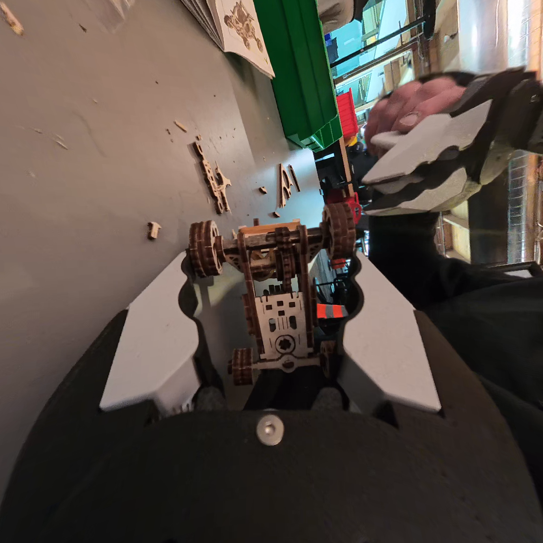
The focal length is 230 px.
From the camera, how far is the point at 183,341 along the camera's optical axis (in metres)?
0.073

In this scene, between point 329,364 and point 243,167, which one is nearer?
point 329,364

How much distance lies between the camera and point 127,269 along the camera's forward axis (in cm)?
11.3

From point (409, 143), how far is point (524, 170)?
4158 mm

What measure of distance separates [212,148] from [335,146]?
5.766ft

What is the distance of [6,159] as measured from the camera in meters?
0.080

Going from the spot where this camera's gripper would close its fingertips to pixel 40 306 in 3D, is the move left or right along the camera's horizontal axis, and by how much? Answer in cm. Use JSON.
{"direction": "left", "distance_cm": 8.3}

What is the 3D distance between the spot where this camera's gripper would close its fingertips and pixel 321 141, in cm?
56.0

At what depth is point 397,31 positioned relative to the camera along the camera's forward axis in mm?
2471

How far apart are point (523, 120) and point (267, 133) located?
0.941ft

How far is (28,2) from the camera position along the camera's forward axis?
0.094m

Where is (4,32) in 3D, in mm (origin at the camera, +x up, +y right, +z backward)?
(90, -100, -86)

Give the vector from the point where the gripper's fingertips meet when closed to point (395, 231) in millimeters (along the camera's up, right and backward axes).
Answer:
(46, 191, -199)

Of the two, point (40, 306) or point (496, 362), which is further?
point (496, 362)

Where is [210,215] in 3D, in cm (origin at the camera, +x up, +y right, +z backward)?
(4.6, -4.9, -18.4)

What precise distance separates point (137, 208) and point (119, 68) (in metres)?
0.082

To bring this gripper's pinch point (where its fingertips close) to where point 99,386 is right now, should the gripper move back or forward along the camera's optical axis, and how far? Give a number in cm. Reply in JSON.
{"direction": "back", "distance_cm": 9.0}

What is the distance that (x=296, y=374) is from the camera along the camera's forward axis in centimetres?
24.5

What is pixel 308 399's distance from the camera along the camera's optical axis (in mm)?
217

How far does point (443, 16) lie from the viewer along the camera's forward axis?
14.827 ft

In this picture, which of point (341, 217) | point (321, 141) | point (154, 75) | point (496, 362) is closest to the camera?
point (341, 217)

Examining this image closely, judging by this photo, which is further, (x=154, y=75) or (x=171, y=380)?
(x=154, y=75)

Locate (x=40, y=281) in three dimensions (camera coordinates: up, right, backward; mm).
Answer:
(-4, -84, -83)

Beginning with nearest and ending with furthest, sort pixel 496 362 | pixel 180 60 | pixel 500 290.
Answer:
pixel 180 60 → pixel 496 362 → pixel 500 290

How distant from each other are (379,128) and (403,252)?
0.660ft

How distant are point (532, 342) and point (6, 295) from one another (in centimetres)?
38.2

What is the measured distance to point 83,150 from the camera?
104mm
